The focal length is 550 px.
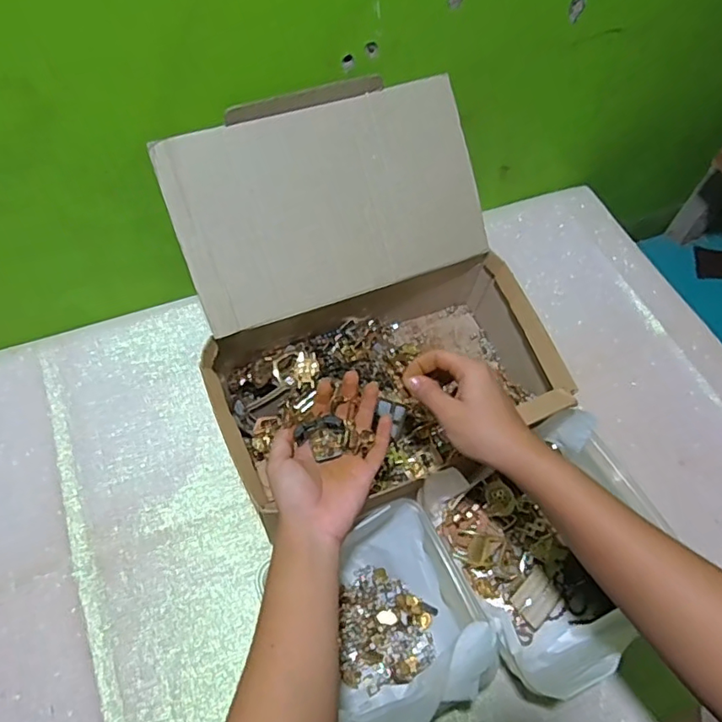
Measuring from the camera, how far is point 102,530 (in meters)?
0.547

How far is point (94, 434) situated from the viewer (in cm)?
60.0

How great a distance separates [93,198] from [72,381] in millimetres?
215

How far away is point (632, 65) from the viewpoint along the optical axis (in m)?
0.670

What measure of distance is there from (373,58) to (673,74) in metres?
0.455

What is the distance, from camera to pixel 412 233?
60.0 centimetres

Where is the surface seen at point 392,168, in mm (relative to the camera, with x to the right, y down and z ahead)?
(33, -203, 580)

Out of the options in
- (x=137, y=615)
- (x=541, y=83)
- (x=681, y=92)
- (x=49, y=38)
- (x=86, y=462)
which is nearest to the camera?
(x=49, y=38)

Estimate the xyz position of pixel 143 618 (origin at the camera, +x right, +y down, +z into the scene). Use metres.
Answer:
(-0.200, 0.237, 0.507)

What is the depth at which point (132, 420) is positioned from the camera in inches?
24.20

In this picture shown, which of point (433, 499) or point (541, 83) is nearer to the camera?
point (433, 499)

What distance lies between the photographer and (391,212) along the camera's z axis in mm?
588

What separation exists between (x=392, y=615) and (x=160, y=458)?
29.1cm

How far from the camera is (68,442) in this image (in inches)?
23.34

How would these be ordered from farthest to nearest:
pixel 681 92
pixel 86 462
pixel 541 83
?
pixel 681 92 → pixel 541 83 → pixel 86 462

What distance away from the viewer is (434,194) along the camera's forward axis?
23.45 inches

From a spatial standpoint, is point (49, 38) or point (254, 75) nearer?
point (49, 38)

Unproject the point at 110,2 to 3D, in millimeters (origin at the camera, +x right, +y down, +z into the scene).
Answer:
(-196, -280, 430)

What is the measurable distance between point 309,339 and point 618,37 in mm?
497

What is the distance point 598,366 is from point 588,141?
1.034 ft

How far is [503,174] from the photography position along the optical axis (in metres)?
0.753

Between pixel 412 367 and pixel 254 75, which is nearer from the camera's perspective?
pixel 412 367

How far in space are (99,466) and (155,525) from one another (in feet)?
0.308
